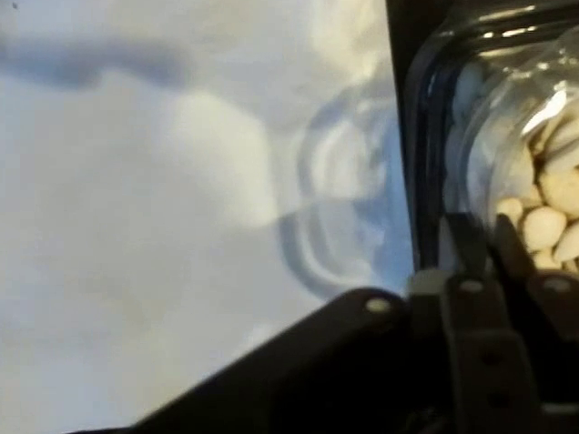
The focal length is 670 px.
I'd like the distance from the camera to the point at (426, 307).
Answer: 12.8 cm.
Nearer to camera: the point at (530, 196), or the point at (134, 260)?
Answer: The point at (530, 196).
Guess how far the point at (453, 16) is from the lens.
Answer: 18.8 cm.
